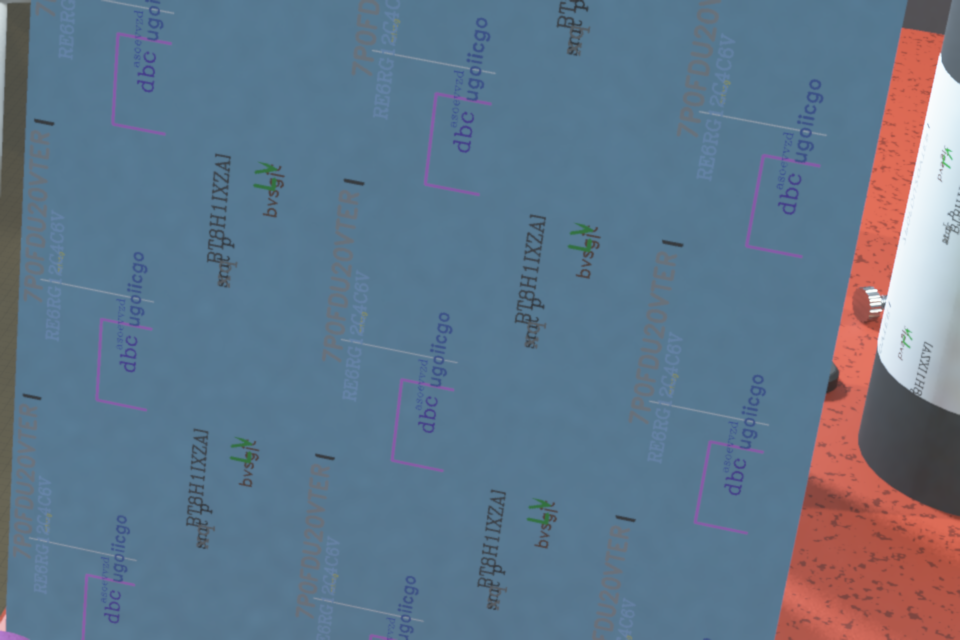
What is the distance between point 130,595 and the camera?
68.3 cm

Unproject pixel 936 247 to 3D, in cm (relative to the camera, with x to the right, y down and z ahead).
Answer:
(15.8, -2.5, 92.8)

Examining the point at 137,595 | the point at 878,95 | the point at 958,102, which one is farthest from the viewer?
the point at 958,102

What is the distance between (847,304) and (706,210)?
502 mm

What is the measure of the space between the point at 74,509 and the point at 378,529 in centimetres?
7.9

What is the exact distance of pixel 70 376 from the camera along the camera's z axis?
656mm

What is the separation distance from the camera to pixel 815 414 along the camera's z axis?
62.1 cm

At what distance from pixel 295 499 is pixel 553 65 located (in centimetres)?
13.5

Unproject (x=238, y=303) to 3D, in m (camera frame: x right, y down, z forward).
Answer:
(-0.058, -0.004, 0.638)

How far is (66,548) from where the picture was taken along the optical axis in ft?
2.231

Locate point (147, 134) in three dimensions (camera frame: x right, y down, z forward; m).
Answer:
(-0.077, -0.043, 0.622)

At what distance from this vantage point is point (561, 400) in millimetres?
633

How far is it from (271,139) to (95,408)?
90 mm

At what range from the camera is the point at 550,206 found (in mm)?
610

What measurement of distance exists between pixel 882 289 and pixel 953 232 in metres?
0.191

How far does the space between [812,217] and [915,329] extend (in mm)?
356

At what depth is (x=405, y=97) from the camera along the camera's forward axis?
0.605 meters

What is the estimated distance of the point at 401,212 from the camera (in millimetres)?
618

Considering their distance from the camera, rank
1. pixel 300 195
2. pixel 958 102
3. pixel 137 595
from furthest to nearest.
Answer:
1. pixel 958 102
2. pixel 137 595
3. pixel 300 195

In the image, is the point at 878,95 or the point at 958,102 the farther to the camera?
the point at 958,102

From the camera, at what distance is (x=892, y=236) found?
1156 mm

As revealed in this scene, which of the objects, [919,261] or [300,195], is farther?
[919,261]

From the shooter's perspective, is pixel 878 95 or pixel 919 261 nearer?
pixel 878 95
